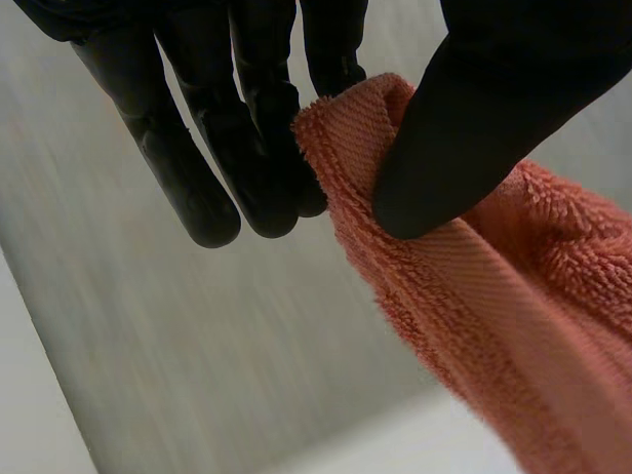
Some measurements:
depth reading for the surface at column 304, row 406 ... 24.5 in
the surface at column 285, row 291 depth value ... 24.8 in
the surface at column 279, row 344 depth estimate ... 24.6 in
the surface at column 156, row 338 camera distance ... 23.8 in
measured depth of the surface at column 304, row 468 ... 23.9 in
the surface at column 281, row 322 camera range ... 24.6 in
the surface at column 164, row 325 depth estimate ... 23.9 in
